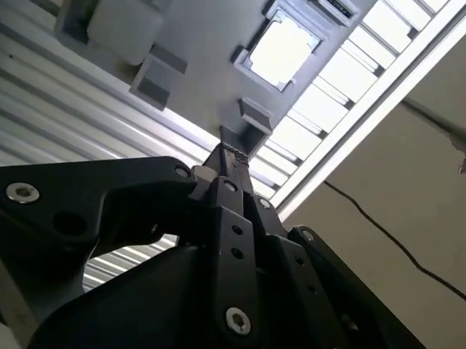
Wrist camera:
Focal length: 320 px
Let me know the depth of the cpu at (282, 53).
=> Approximately 10.9 inches.
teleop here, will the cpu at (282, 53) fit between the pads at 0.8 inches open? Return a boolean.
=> false
